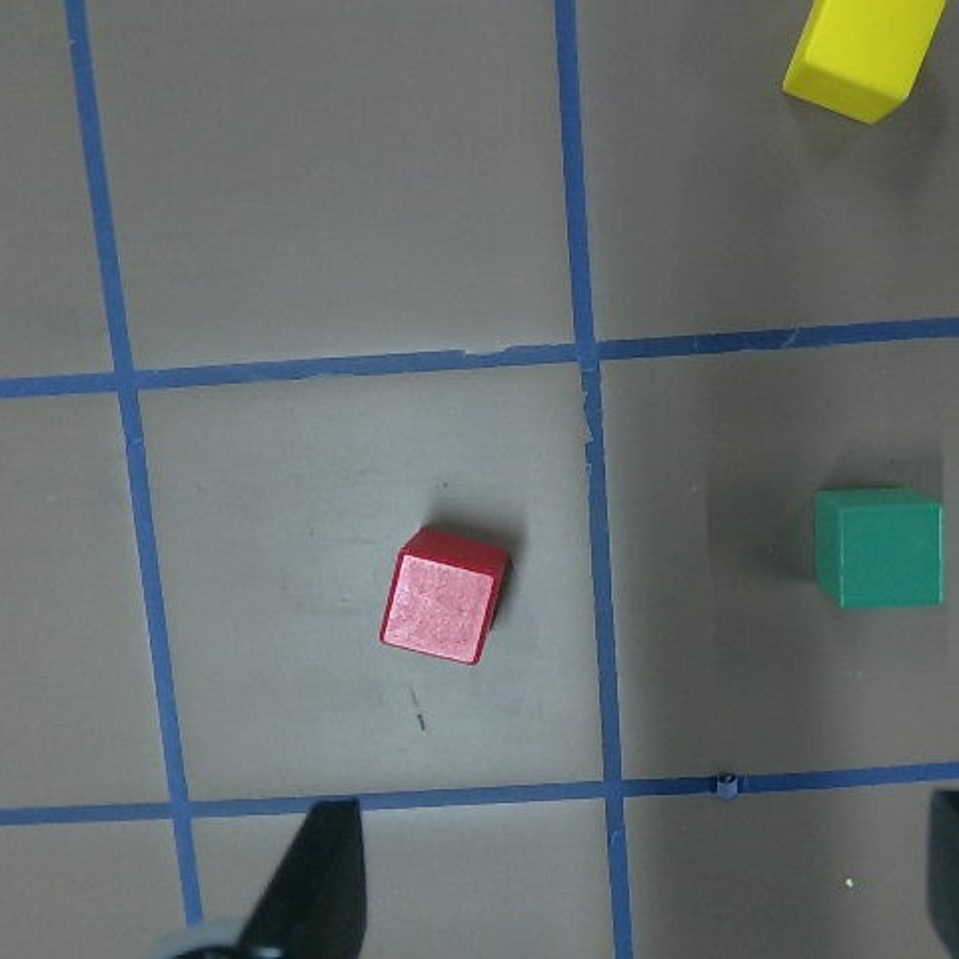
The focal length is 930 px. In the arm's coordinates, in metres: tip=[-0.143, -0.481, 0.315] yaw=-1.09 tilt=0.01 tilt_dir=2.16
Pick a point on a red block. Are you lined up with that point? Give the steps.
Red block: pixel (448, 578)
Spot straight below the gripper: (604, 520)
Offset right in the picture ≈ -0.076 m
Offset up in the picture ≈ -0.018 m
Picture right, in the arm's axes = (cos(yaw), sin(yaw)) = (cos(-1.09), sin(-1.09)) = (0.462, -0.887)
Picture up, in the arm's axes = (-sin(yaw), cos(yaw)) = (0.887, 0.462)
Move = offset right × picture right + offset up × picture up = -0.076 × (0.462, -0.887) + (-0.018) × (0.887, 0.462) = (-0.051, 0.059) m
New position = tip + move = (-0.143, -0.481) + (-0.051, 0.059) = (-0.194, -0.422) m
Distance to move = √((-0.051)² + 0.059²) = 0.078 m
Lined up (within 0.02 m)? 0.078 ≥ 0.02, so no
